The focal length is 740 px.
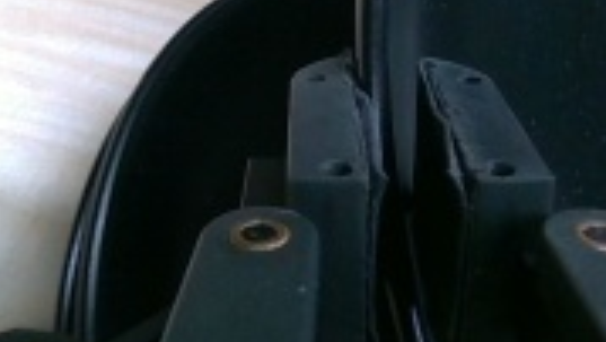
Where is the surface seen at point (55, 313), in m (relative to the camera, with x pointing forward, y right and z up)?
(0.151, -0.049, -0.028)

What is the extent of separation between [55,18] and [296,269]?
13.5 centimetres

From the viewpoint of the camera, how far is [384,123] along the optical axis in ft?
0.33

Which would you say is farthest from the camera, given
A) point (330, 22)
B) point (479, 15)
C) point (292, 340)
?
point (330, 22)

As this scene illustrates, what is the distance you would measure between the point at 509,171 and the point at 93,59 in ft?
0.43

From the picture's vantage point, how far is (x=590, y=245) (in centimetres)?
6.9

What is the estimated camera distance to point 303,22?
180mm

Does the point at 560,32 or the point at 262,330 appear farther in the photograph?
the point at 560,32

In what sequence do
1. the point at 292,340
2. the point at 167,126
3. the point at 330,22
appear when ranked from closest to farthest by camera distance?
the point at 292,340
the point at 167,126
the point at 330,22

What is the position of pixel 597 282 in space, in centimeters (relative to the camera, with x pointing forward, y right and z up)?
(6.4, 2.6, -1.0)

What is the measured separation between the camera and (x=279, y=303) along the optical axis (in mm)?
64

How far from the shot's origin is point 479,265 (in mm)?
80

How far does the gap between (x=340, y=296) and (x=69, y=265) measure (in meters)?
0.05

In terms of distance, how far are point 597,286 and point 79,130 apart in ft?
0.44

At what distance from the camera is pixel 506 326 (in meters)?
0.08

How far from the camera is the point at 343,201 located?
0.08 metres

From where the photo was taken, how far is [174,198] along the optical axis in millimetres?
135

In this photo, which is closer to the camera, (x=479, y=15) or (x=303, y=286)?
(x=303, y=286)

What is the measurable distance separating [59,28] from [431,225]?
0.410 ft

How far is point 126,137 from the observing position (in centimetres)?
13.3

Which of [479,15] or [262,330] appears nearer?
[262,330]

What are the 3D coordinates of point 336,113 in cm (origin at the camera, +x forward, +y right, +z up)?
(9.3, 0.4, 0.7)

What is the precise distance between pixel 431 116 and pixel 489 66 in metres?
0.08
